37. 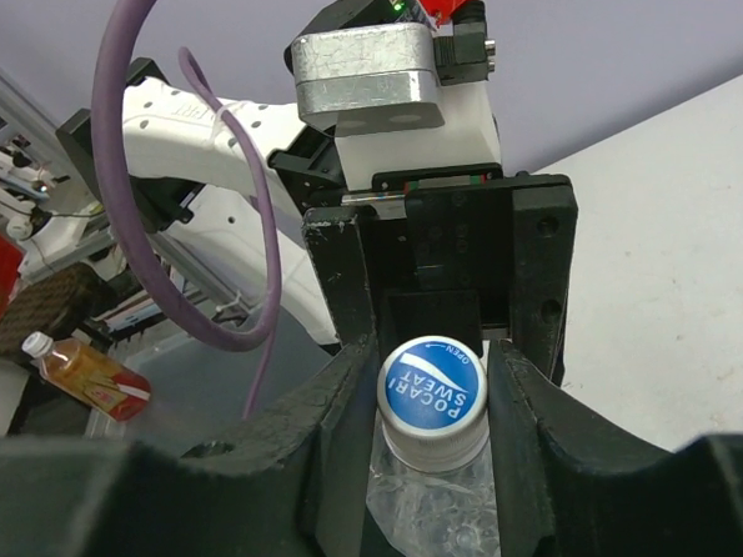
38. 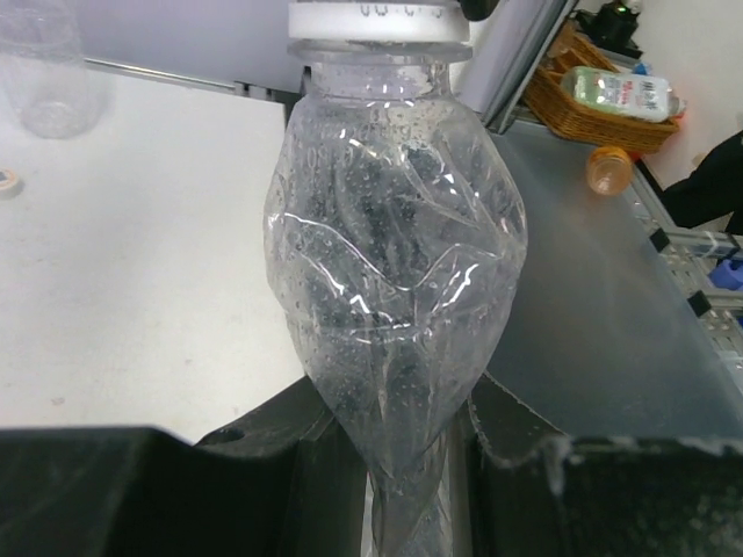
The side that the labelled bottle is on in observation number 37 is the left.
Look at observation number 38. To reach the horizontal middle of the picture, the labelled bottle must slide left.
